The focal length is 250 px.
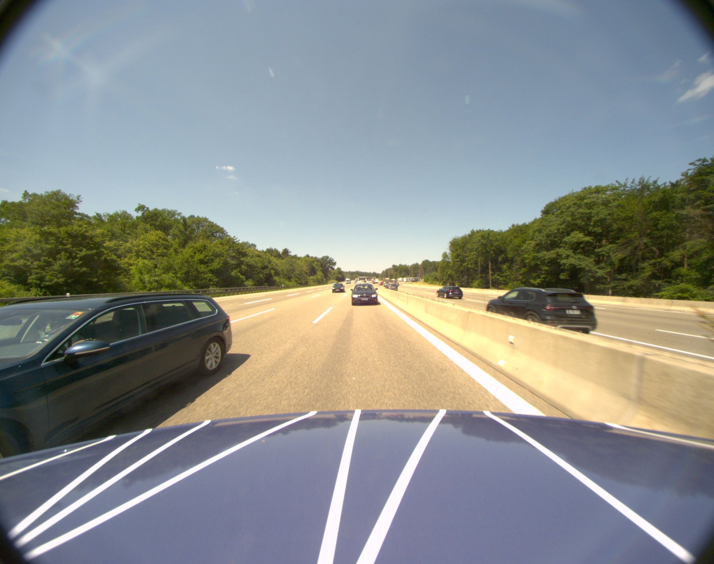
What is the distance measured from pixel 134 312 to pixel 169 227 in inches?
3408

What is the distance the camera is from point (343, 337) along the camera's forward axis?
24.9 feet

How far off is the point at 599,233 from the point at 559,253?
7617mm

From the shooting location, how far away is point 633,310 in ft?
18.1

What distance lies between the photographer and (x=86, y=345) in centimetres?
246

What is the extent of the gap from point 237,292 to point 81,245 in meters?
18.5

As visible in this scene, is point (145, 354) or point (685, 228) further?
point (685, 228)

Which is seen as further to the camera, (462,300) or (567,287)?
(567,287)

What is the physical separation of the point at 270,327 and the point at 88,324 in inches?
278

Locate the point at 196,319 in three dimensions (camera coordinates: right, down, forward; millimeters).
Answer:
(-2705, 575, 4192)

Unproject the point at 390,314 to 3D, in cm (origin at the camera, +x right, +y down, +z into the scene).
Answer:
(160, 146, 1259)

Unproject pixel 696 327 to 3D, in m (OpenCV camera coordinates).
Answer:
(3.35, 0.43, 2.48)

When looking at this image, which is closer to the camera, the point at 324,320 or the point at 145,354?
the point at 145,354

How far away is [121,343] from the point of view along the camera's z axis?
3148 mm

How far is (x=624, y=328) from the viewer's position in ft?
18.4

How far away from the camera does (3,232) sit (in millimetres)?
45046

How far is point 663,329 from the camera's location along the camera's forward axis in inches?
215

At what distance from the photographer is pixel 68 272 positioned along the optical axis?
67.8ft

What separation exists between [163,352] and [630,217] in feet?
208

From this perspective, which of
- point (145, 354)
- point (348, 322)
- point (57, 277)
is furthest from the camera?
point (57, 277)

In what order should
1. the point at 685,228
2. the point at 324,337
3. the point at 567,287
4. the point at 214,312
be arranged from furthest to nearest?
the point at 567,287 → the point at 685,228 → the point at 324,337 → the point at 214,312

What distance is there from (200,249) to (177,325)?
155ft

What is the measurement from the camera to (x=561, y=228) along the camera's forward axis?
4980 cm
